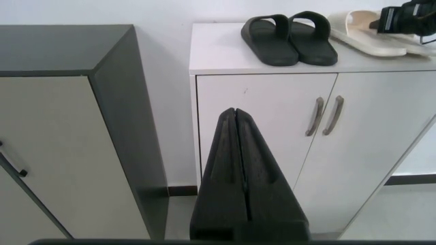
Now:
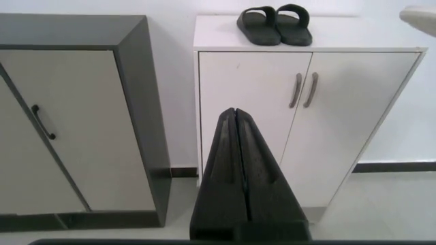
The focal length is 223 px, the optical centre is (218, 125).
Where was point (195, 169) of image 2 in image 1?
[195, 187]
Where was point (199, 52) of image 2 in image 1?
[196, 75]
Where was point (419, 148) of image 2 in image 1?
out of view
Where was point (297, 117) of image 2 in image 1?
[314, 145]
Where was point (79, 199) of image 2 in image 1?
[64, 233]
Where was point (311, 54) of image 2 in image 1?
[336, 75]
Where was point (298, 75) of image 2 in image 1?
[319, 99]
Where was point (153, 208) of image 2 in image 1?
[149, 239]
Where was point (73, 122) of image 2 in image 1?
[47, 156]
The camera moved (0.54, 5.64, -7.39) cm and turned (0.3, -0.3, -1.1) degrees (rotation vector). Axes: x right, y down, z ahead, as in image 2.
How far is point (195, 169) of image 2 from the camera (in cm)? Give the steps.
Same point in image 1: (195, 187)
Lens distortion: small
Without the rotation = (195, 187) rotated by (-0.3, 0.3, 1.1) degrees = (195, 188)
Shift in y = 188 - 169 = 19 px
Pixels from centre = 188 - 125 = 63 px
Depth = (focal length * move down - pixels from centre * move ahead) / shift = (223 * 5.64 - 63 * (-7.39)) / 19 = (1257.72 - (-465.57)) / 19 = 1723.29 / 19 = 90.7 cm
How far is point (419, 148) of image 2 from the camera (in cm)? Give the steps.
Same point in image 1: out of view, so can't triangulate
Estimated depth ≈ 87.9 cm
